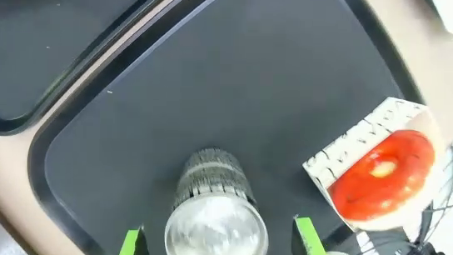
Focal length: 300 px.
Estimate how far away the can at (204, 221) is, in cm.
14.8
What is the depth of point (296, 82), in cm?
23.7
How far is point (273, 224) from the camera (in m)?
0.267
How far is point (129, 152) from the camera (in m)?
0.252
